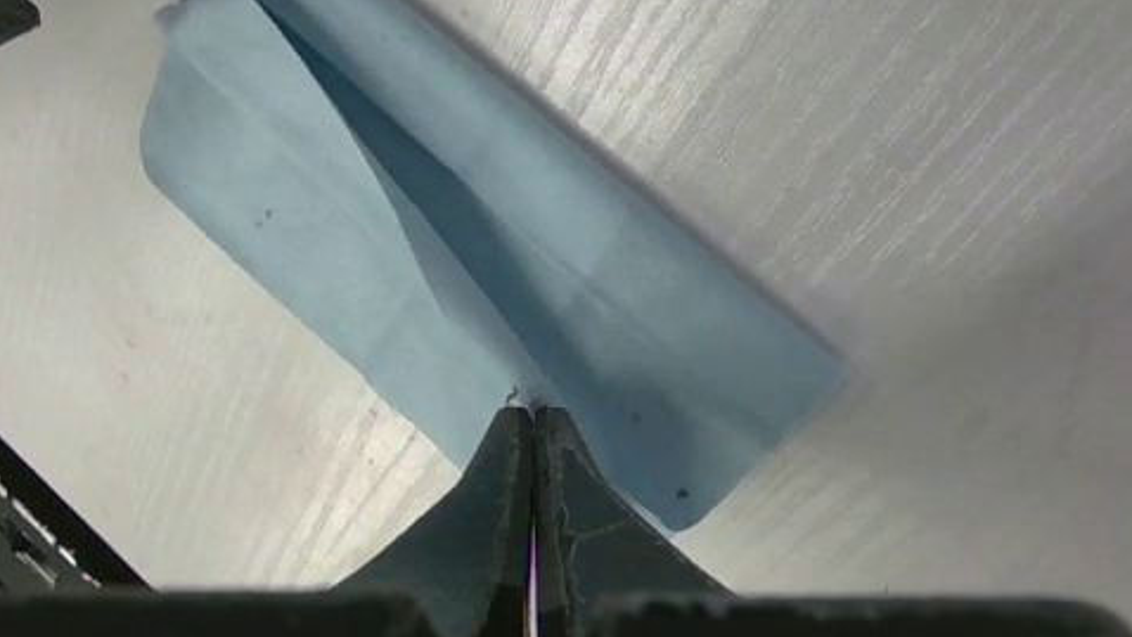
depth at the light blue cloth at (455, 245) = 164 mm
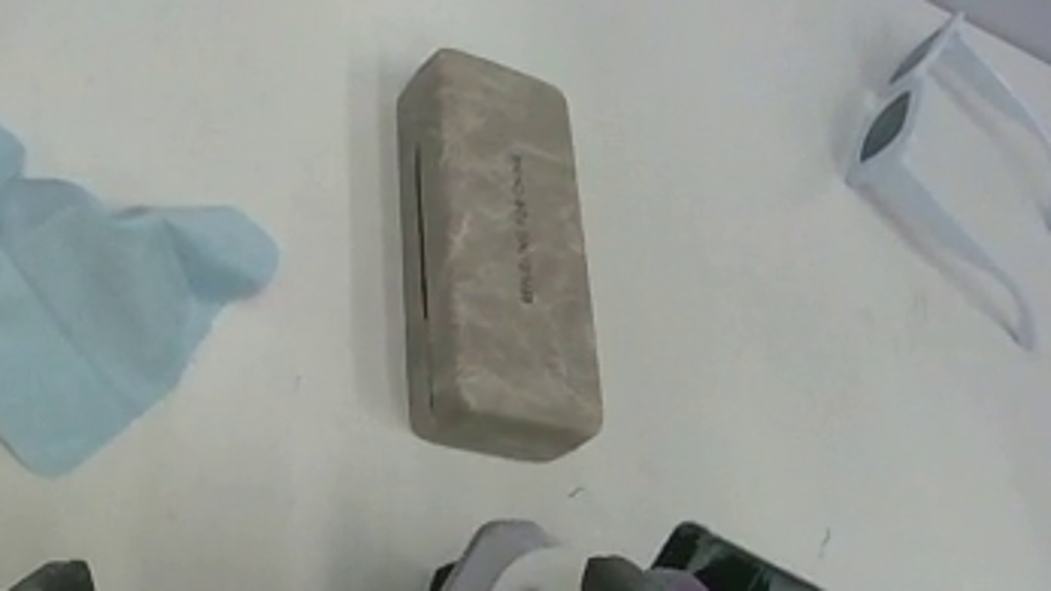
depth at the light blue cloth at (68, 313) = 376 mm
